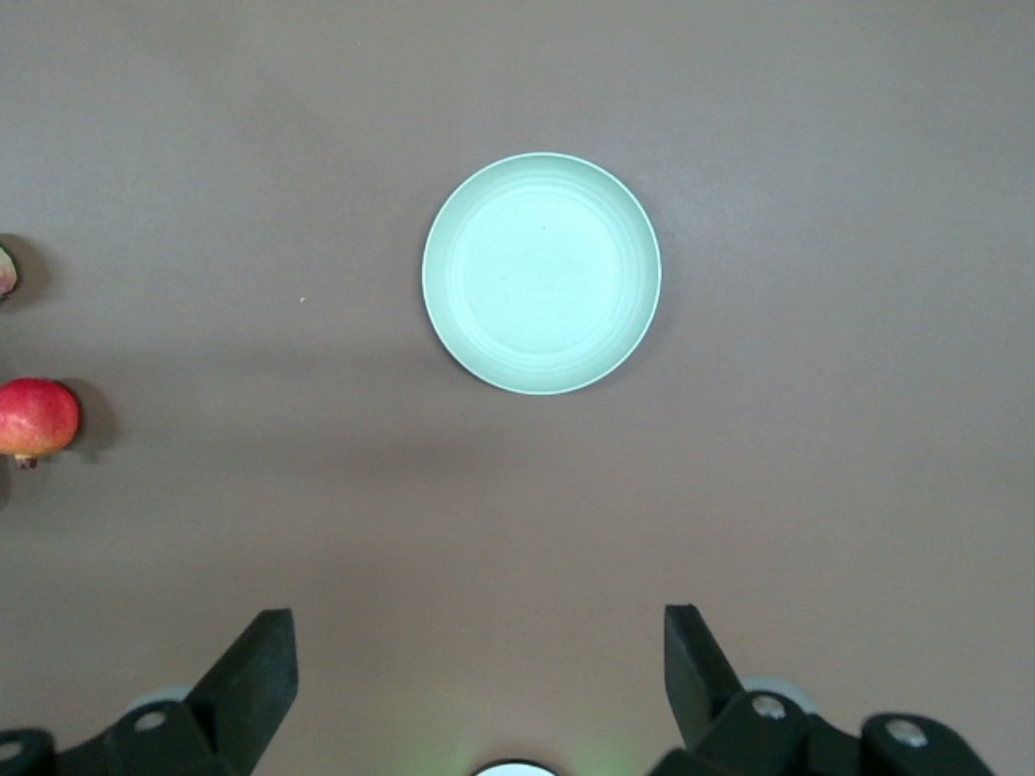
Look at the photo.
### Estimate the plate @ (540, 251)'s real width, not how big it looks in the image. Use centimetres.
22.6

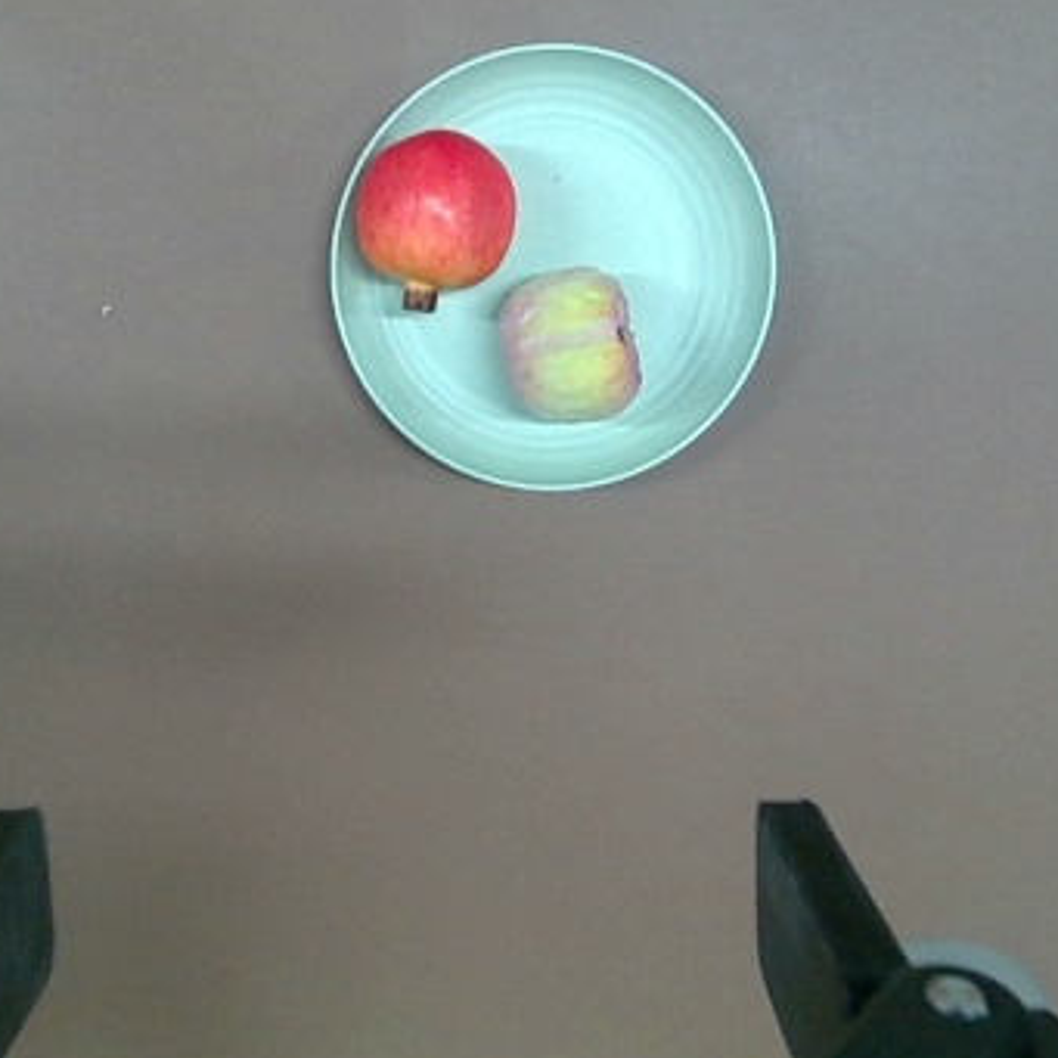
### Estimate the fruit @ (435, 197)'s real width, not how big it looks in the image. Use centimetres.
7.9

